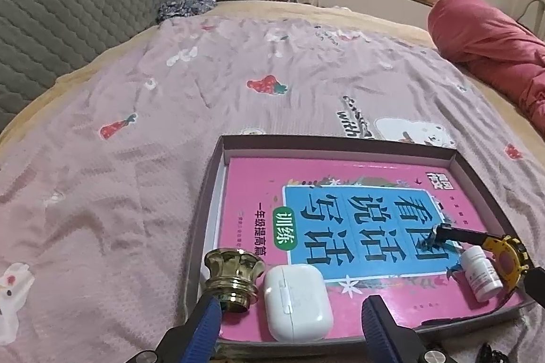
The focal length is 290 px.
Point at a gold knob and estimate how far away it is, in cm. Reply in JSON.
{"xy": [232, 279], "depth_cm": 18.0}
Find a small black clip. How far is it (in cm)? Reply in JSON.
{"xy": [490, 357], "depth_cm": 17.7}
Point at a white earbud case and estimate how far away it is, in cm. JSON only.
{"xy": [295, 303], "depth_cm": 18.7}
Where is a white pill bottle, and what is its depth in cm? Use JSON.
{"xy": [480, 276], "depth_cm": 20.8}
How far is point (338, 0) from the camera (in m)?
2.12
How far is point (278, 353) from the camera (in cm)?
17.2
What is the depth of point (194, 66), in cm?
49.3
